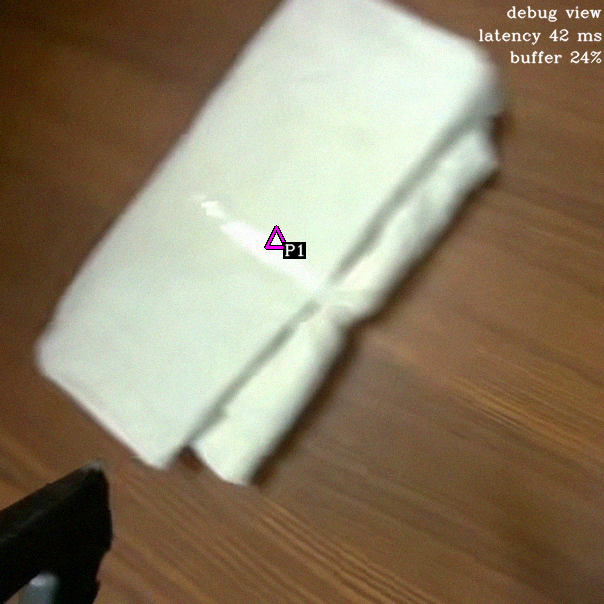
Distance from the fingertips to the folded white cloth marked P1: 0.270 metres.
